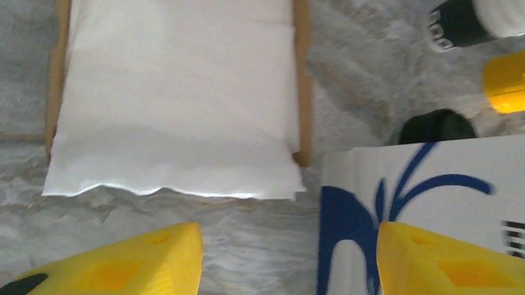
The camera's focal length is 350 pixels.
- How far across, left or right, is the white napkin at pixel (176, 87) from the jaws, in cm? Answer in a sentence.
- Measured left/right from the fingertips, the white napkin at pixel (176, 87) sits 10.4 cm to the left.
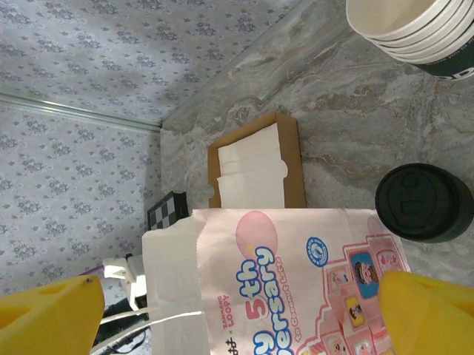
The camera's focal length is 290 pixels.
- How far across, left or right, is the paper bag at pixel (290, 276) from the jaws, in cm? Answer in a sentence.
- Measured left/right from the fingertips, the paper bag at pixel (290, 276) sits 4.3 cm to the right.
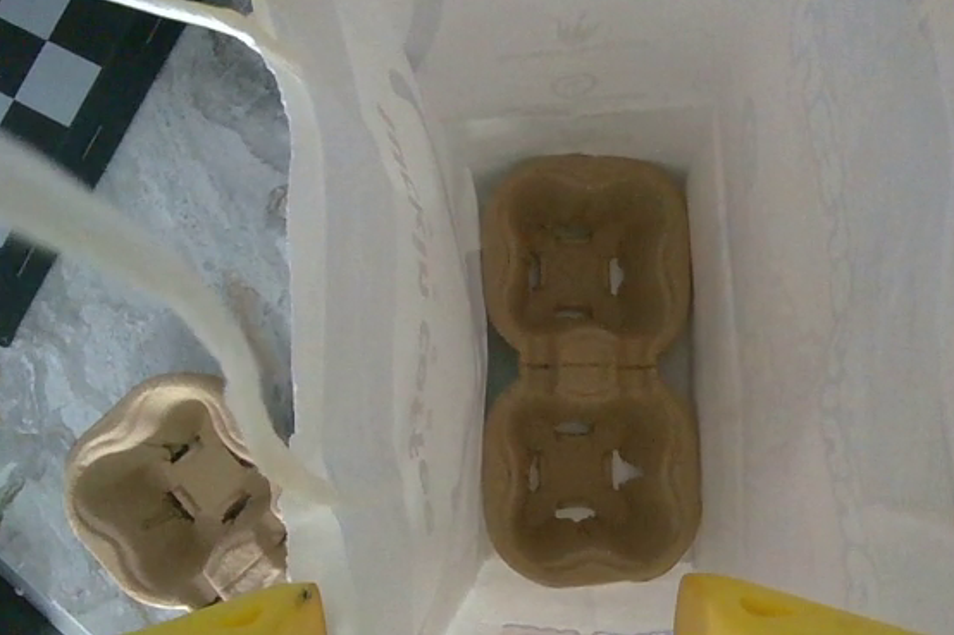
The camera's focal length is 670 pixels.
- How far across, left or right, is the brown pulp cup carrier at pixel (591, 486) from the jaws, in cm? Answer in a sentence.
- Measured left/right from the fingertips, the brown pulp cup carrier at pixel (591, 486) sits 5.3 cm to the right.
